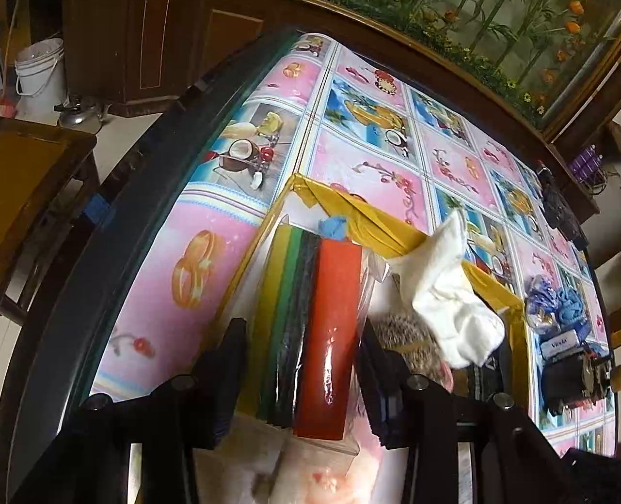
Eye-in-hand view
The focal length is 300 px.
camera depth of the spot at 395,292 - 20 cm
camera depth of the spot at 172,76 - 107 cm
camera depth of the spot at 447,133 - 43 cm
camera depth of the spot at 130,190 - 18 cm
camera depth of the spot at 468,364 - 17 cm
